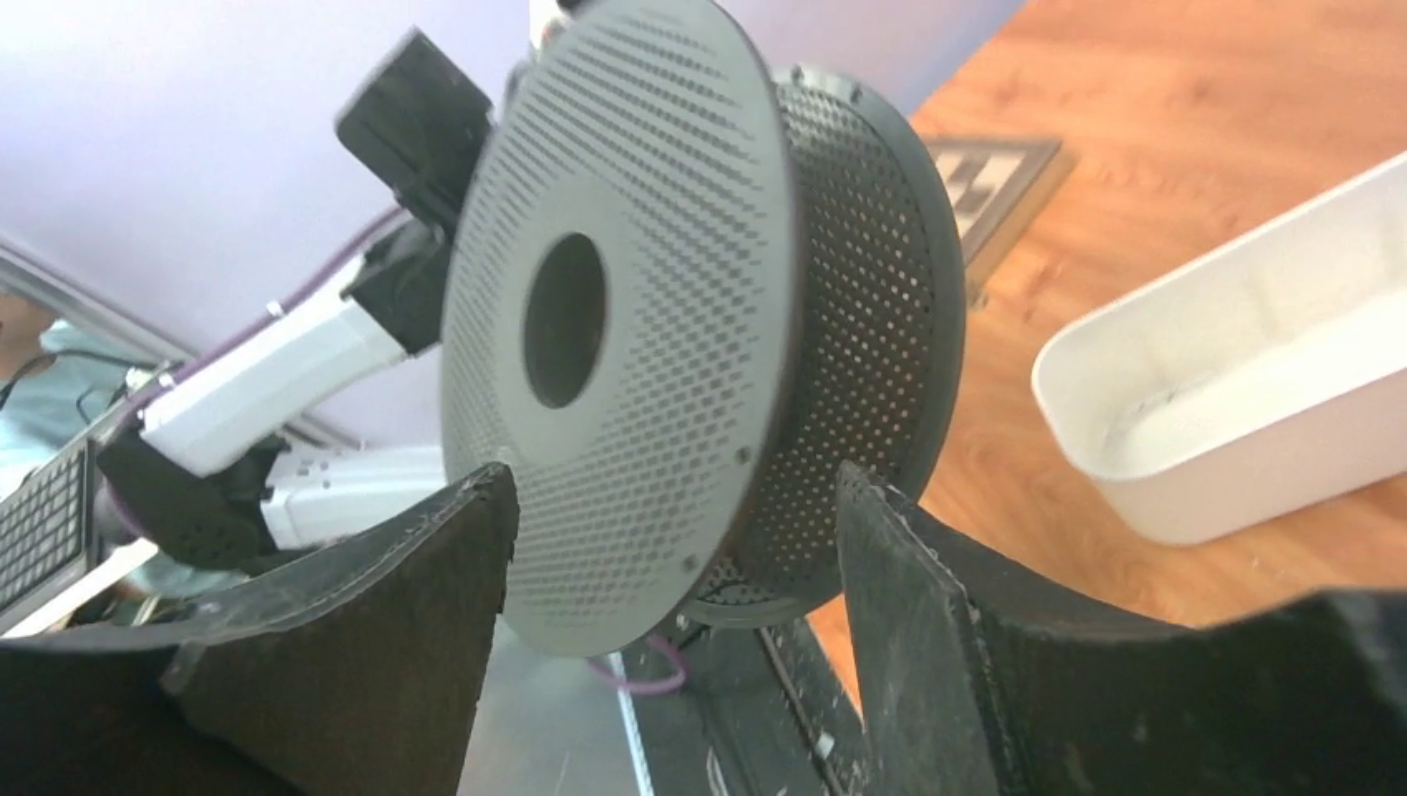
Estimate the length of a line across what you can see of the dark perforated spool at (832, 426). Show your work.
Physical size ≈ 15.0 cm
Edge pixels: (801, 612), (888, 105)
Apparent size = √((888 - 801)² + (612 - 105)²) = 514 px
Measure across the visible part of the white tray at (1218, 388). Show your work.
Physical size ≈ 12.2 cm
Edge pixels: (1209, 255), (1330, 496)
Apparent size = √((1330 - 1209)² + (496 - 255)²) = 270 px
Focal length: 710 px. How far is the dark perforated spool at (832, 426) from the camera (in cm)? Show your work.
Distance = focal length · physical size / apparent size = 710 · 15.0 / 514 = 20.7 cm
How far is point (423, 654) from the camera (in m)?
0.10
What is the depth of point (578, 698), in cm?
59.3
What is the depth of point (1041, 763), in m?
0.06
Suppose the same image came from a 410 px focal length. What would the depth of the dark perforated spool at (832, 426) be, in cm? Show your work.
Distance = focal length · physical size / apparent size = 410 · 15.0 / 514 = 12.0 cm
